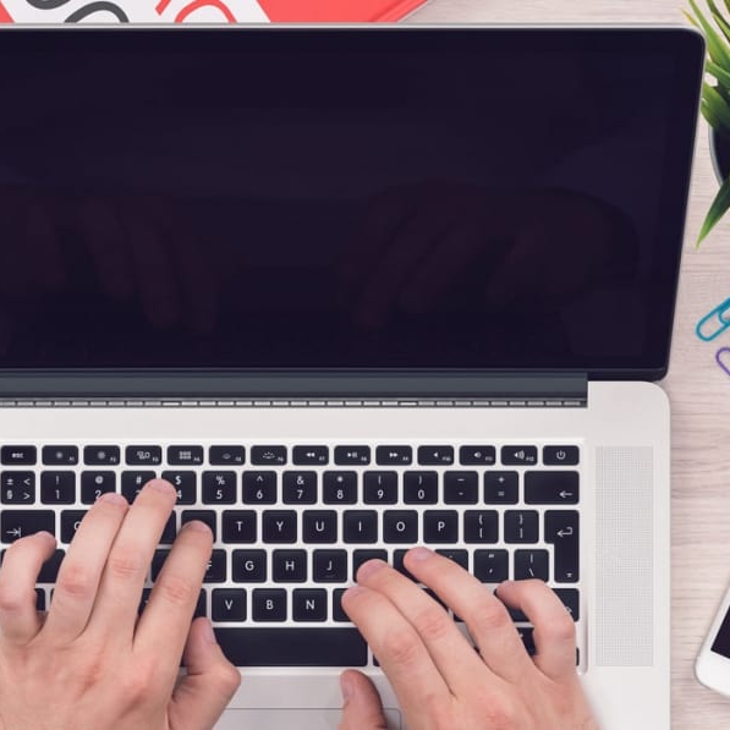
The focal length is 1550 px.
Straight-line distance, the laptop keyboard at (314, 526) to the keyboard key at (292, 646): 0.06 m.
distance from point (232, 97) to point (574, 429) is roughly 0.22 m
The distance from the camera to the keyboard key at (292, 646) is 0.72 m.
